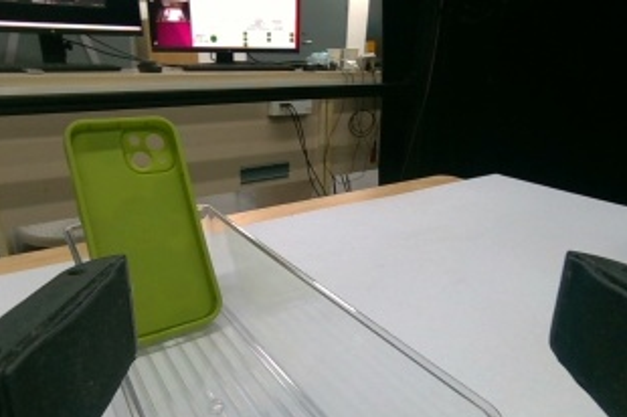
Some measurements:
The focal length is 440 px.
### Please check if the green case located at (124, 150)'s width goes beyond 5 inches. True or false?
false

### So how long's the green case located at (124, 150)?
6.1 inches

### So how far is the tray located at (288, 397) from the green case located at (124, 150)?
7.9 inches

